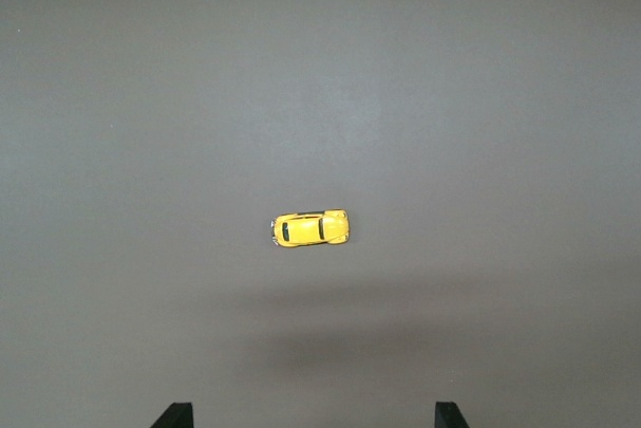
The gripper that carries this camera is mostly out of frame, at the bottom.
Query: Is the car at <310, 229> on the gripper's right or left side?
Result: Going by the photo, left.
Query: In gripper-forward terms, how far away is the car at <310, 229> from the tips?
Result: I'd say 0.410 metres.
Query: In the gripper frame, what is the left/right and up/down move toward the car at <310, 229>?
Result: Move the gripper 0.032 metres left and 0.060 metres up.
